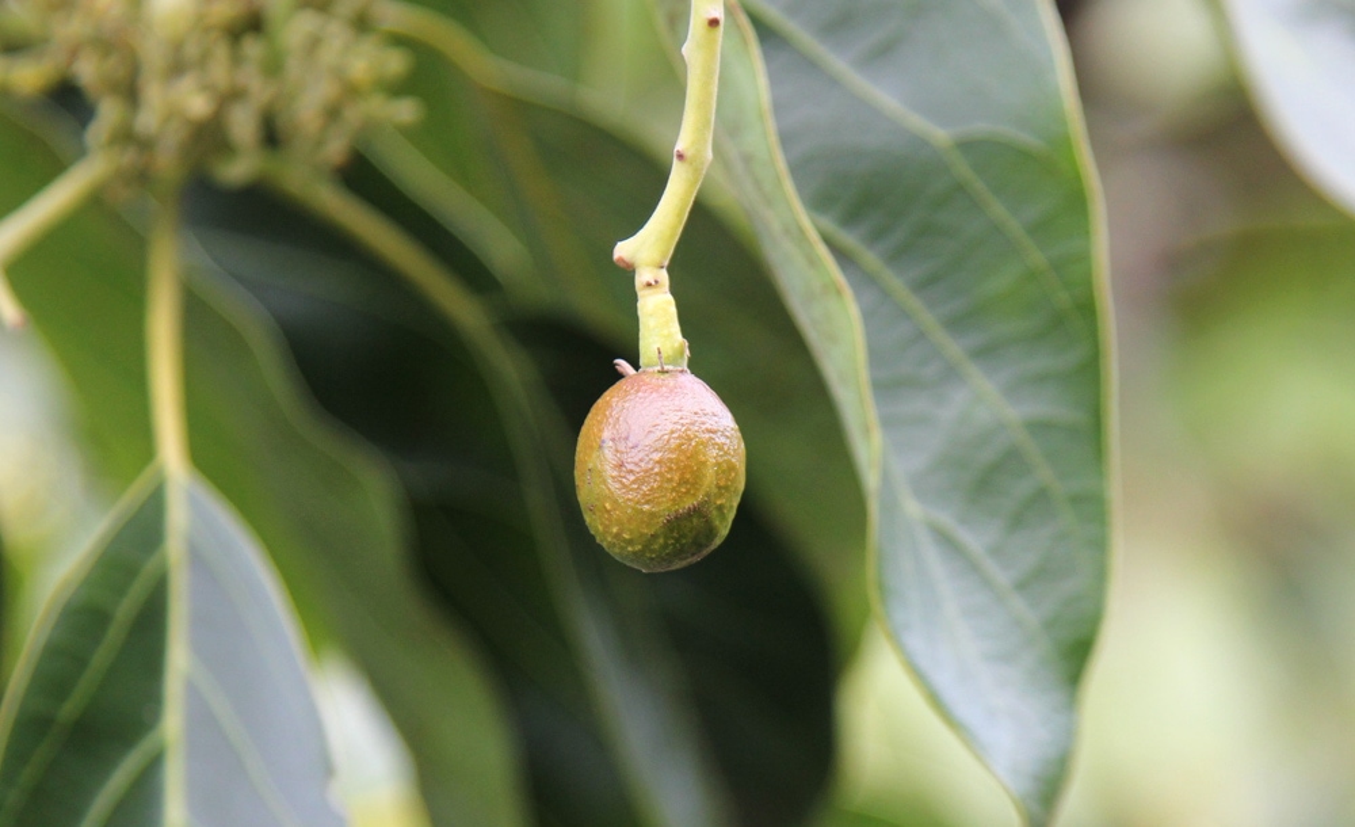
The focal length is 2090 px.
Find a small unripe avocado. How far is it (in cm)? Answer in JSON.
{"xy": [659, 469], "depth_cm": 23.9}
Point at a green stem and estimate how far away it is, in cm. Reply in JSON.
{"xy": [165, 342], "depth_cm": 33.7}
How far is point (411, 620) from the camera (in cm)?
40.4
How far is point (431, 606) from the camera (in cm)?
40.4
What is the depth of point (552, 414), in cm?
38.2
